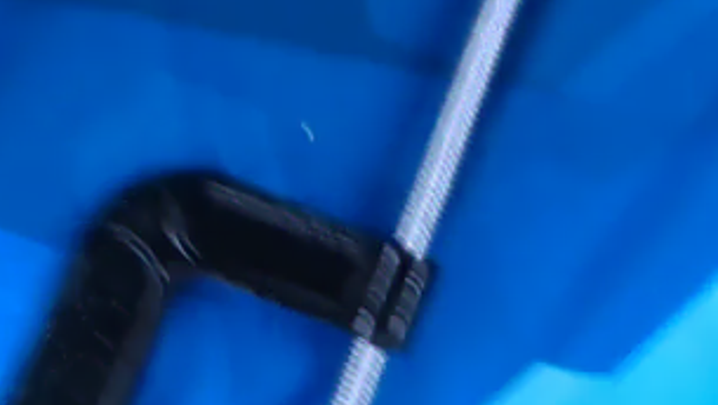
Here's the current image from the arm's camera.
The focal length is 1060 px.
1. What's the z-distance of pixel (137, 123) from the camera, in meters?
approximately 0.407 m
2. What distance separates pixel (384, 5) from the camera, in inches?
approximately 16.2 in
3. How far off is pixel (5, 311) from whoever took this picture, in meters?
approximately 0.408 m
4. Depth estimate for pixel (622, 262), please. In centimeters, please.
approximately 42.6 cm
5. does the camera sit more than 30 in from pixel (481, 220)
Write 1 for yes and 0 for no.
0
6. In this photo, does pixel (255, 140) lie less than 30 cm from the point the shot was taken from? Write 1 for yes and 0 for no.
0
